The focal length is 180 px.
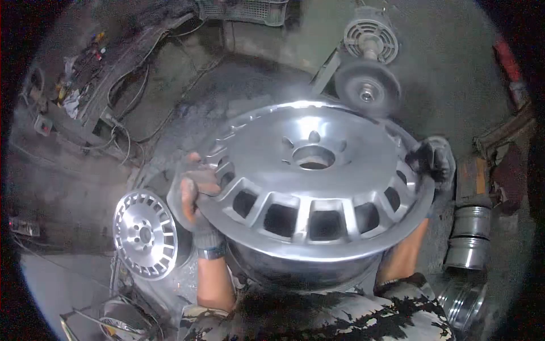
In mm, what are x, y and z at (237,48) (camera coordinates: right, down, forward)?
(-306, -1086, 1165)

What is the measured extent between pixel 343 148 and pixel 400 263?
29.0cm

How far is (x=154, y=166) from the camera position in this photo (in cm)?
102.3

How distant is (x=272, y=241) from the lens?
0.604 feet

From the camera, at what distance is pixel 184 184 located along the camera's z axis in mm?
207

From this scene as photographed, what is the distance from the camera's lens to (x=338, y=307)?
0.656ft

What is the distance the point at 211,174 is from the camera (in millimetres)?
270

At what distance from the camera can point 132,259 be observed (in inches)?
24.63

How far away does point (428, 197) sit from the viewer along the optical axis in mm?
182

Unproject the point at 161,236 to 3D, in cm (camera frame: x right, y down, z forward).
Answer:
(-53.5, 28.1, 67.3)

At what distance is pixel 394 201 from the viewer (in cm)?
22.6

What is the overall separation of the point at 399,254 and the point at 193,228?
397 millimetres

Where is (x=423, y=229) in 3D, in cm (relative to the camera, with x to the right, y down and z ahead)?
(29.6, 10.4, 24.0)

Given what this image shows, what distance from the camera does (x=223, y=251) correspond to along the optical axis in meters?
0.302
